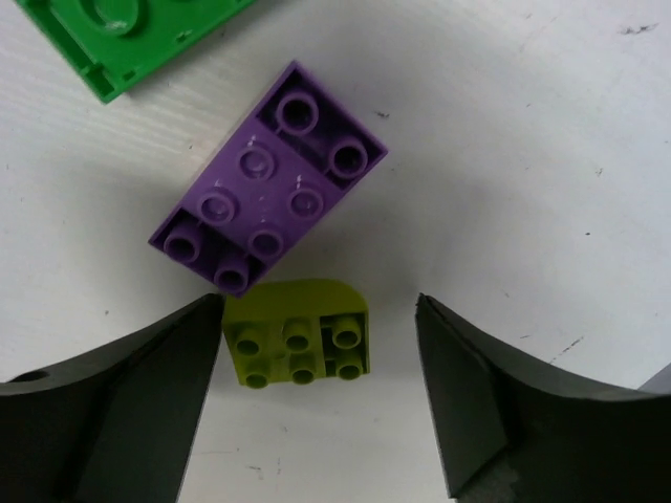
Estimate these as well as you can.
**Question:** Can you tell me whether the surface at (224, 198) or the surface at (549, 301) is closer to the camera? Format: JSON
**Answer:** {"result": "surface at (224, 198)"}

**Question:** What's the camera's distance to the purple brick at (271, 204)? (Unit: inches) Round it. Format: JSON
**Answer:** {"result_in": 4}

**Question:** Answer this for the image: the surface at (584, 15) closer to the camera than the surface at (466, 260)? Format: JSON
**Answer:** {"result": true}

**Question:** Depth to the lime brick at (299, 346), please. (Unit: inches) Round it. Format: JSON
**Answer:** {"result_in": 5}

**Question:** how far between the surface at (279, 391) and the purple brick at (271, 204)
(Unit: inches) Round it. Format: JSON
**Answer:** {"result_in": 4}

